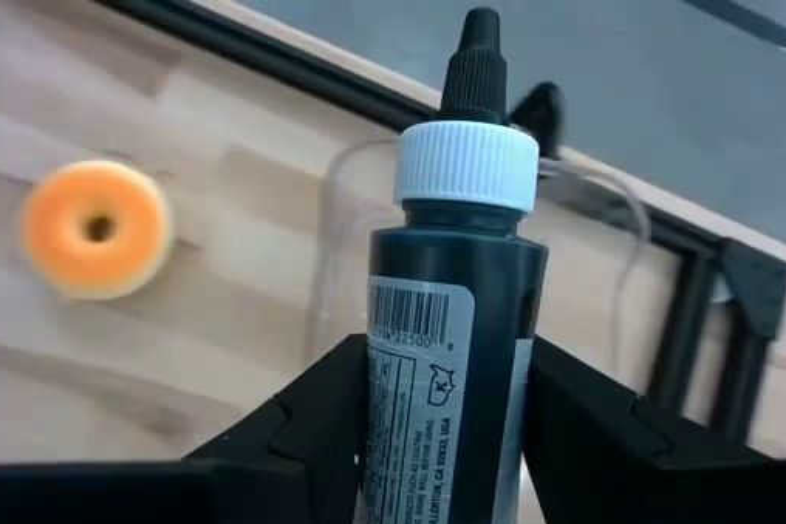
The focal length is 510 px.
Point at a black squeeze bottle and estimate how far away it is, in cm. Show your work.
Pixel: (457, 272)
Edge pixels: (370, 278), (540, 288)
Span in the image = sqrt((540 - 370)^2 + (288 - 278)^2) = 170 px
Real span: about 3.0 cm
Depth = focal length * real span / span in the image = 510 * 3.0 / 170 = 9.0 cm
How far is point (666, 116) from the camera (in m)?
1.156
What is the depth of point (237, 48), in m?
0.338
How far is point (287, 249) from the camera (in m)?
0.339
